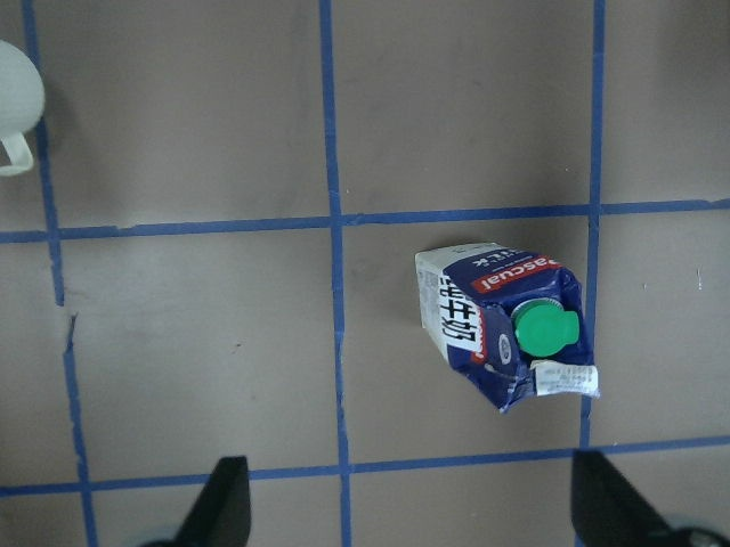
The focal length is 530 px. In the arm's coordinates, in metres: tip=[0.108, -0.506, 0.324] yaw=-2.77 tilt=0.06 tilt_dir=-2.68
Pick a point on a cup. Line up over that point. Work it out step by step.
Cup: pixel (21, 86)
Going straight down, the gripper lands at: (359, 299)
Offset right in the picture ≈ -0.251 m
Offset up in the picture ≈ 0.179 m
Picture right, in the arm's axes = (cos(yaw), sin(yaw)) = (cos(-2.77), sin(-2.77)) = (-0.932, -0.363)
Picture up, in the arm's axes = (-sin(yaw), cos(yaw)) = (0.363, -0.932)
Move = offset right × picture right + offset up × picture up = -0.251 × (-0.932, -0.363) + 0.179 × (0.363, -0.932) = (0.299, -0.076) m
Target = tip + move = (0.108, -0.506) + (0.299, -0.076) = (0.407, -0.582) m
Length of the move = √(0.299² + (-0.076)²) = 0.309 m
Lined up before the move (within 0.02 m)? 0.309 ≥ 0.02, so no
